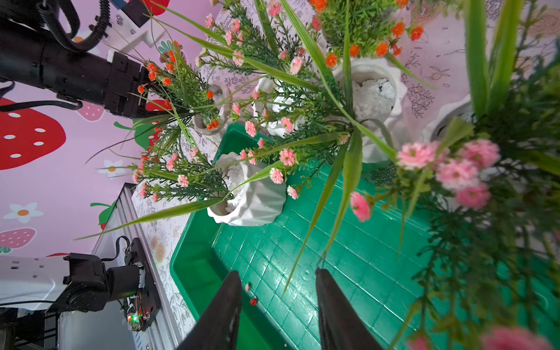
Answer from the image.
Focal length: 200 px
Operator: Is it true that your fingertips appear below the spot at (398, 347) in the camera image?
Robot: No.
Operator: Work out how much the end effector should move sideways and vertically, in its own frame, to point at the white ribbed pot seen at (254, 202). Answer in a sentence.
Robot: It's 2.9 cm to the left and 5.1 cm down.
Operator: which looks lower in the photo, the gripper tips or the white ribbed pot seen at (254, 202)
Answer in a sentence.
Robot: The gripper tips are lower in the photo.
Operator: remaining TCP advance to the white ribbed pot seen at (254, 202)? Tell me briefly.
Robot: Estimated 13.7 cm.
